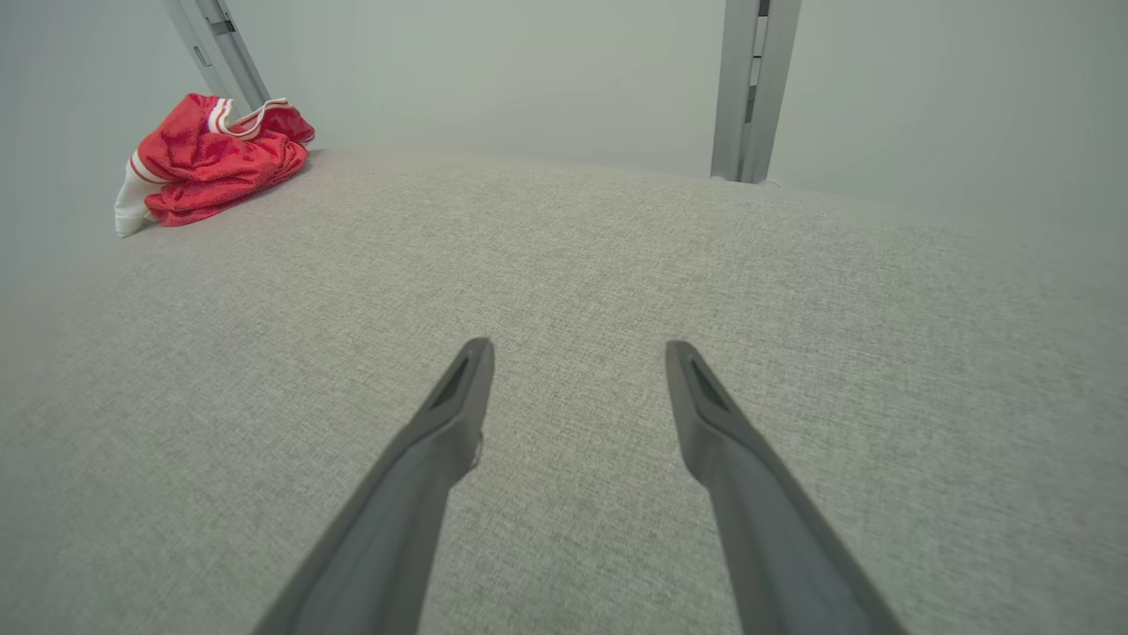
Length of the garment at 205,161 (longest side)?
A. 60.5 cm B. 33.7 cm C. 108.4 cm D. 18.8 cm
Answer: D.
